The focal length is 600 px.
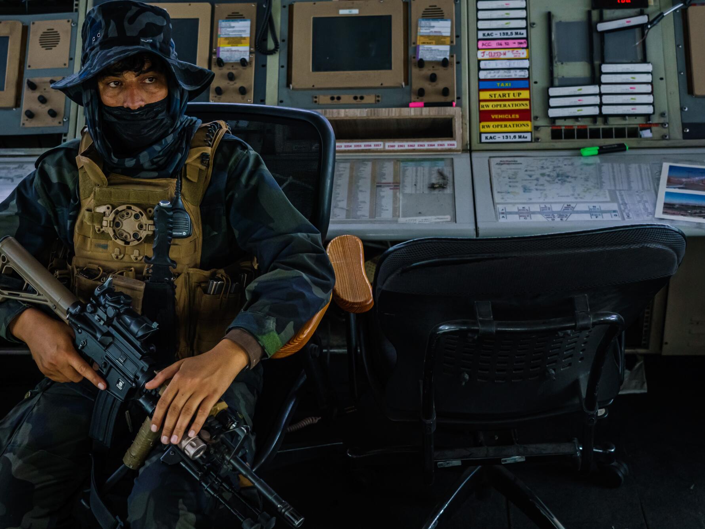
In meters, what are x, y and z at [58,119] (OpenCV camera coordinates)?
(-1.09, -0.54, 2.22)

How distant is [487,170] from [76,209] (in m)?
1.34

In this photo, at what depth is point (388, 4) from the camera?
220cm

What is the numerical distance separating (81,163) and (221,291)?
0.34m

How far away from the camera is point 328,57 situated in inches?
86.9

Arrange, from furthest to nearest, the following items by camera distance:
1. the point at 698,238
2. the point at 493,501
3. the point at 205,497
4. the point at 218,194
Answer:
the point at 698,238 > the point at 493,501 > the point at 218,194 > the point at 205,497

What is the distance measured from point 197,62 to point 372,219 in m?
0.97

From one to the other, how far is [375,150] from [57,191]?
4.01 feet

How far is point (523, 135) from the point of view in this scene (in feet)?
6.92

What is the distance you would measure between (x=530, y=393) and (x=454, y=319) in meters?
0.25

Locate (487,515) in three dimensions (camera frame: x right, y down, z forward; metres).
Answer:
(0.34, 0.64, 1.54)

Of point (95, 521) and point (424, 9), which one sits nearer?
point (95, 521)

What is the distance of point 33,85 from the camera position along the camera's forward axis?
224 cm

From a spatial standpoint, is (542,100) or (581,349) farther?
(542,100)

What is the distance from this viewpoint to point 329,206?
1.30m

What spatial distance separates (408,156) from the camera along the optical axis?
211 cm

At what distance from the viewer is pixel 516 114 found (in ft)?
6.99

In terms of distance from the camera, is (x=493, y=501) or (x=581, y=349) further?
(x=493, y=501)

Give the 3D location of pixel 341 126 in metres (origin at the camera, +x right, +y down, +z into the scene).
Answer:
(-0.04, -0.49, 2.17)

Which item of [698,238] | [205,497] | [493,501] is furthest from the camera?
[698,238]

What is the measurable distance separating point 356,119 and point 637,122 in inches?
37.9

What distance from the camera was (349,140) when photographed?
2.16 m

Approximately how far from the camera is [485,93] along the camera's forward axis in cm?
216
